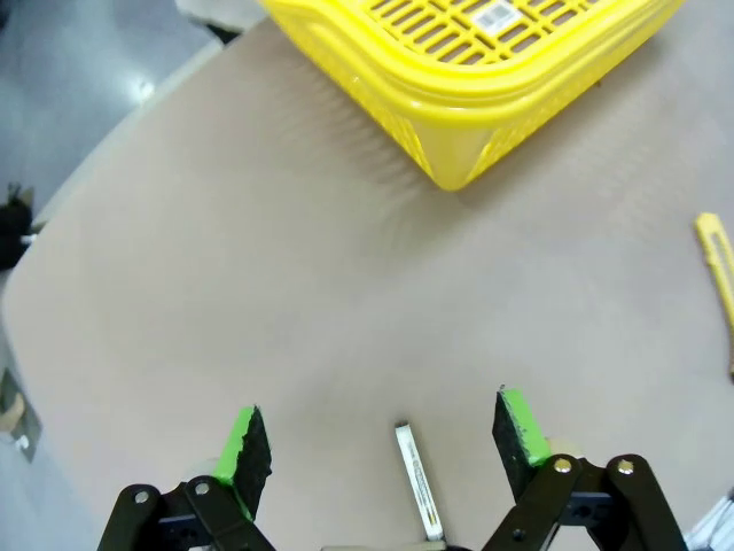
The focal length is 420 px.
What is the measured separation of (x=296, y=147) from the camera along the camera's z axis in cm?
30.0

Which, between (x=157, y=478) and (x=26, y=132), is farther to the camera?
(x=26, y=132)

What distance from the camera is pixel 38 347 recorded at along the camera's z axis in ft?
1.079

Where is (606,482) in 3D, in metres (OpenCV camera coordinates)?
(0.059, 0.050, 0.082)

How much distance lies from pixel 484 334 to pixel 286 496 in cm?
18.5

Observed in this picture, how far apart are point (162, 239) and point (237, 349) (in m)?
0.113

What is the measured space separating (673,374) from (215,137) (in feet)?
1.324

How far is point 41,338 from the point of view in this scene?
32.9 cm

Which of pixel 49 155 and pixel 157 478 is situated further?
pixel 49 155

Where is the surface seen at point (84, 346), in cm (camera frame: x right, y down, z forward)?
(-25.7, 6.1, 31.7)

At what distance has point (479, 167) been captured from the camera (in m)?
0.242

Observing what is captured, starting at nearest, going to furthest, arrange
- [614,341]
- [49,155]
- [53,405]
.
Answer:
[614,341], [53,405], [49,155]

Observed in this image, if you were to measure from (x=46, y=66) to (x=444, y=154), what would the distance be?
2.634m

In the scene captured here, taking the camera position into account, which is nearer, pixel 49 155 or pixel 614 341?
pixel 614 341

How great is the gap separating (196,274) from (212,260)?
1.8 cm

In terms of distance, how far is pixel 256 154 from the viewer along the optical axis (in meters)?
0.305

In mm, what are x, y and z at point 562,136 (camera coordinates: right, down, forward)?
(146, -106, 270)

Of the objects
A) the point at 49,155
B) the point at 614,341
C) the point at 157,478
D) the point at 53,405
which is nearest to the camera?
the point at 614,341

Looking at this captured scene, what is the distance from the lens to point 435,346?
27.0cm

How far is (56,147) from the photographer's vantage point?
149.5 centimetres

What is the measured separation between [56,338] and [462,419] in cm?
37.4

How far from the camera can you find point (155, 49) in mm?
1462

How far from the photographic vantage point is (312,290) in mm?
287
